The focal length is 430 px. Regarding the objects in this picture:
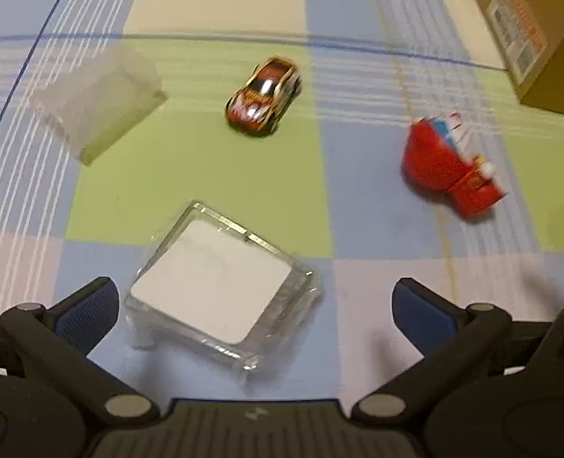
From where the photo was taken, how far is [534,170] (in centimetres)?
28.5

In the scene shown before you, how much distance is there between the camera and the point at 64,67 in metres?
0.27

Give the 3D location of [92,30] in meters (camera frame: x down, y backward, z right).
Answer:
(-0.153, -0.291, -0.149)

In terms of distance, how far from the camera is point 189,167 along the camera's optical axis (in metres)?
0.25

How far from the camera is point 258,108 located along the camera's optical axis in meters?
0.26

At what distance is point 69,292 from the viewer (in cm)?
20.5

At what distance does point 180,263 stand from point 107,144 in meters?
0.11

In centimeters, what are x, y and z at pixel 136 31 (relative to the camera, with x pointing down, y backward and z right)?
(-15.0, -29.6, -11.2)

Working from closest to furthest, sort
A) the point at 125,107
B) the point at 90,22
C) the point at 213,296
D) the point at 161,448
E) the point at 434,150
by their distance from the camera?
the point at 161,448, the point at 213,296, the point at 434,150, the point at 125,107, the point at 90,22

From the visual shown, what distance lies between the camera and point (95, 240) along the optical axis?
0.22m

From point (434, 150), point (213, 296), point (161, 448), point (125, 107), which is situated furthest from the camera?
point (125, 107)

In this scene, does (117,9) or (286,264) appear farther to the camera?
(117,9)

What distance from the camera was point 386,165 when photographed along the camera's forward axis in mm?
268

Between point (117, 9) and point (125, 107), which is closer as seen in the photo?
point (125, 107)

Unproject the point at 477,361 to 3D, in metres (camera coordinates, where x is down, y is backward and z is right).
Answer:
(0.027, -0.078, 0.039)

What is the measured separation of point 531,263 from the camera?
0.816 ft

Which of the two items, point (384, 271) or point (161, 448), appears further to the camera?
point (384, 271)

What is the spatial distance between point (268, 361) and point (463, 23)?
0.35 m

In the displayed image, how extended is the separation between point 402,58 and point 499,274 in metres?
0.18

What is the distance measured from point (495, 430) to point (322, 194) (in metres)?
0.20

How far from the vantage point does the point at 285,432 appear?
0.194ft

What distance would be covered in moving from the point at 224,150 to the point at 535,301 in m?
0.22

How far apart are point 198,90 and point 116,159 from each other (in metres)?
0.07
